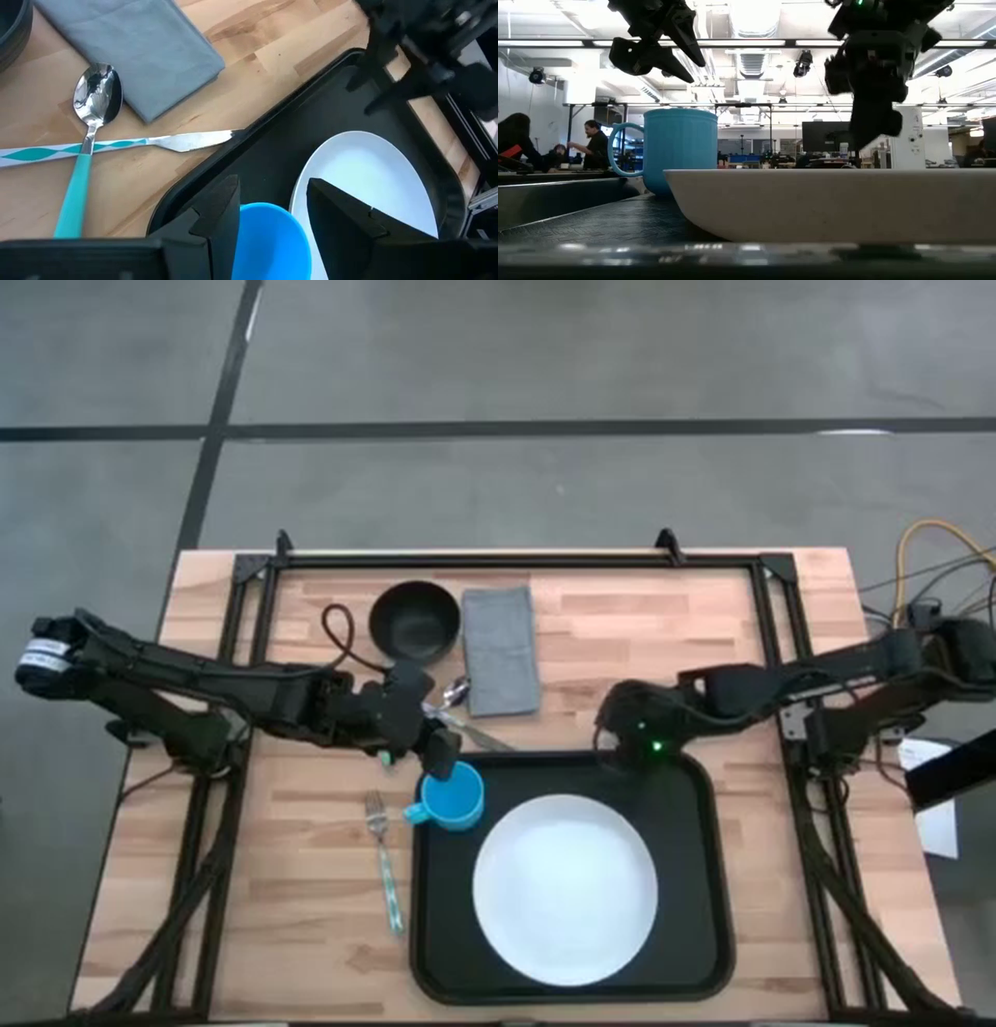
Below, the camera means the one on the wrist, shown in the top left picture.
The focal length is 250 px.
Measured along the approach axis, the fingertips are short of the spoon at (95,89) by 130 millimetres.
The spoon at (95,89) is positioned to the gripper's left.
